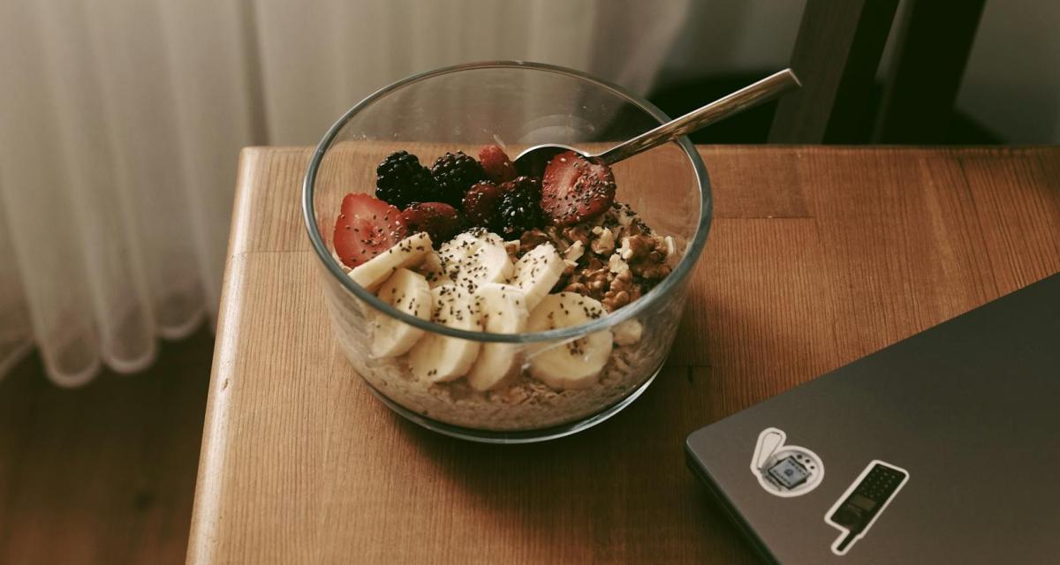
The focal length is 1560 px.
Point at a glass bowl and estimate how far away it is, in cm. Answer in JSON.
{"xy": [515, 128], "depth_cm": 66.9}
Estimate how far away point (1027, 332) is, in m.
0.608
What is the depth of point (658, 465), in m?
0.594
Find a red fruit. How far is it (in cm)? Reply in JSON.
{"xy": [576, 189], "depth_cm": 62.1}
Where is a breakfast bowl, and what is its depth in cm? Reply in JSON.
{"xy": [503, 249], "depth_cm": 59.6}
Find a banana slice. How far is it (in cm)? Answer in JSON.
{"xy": [498, 321], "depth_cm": 56.2}
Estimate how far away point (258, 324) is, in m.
0.632
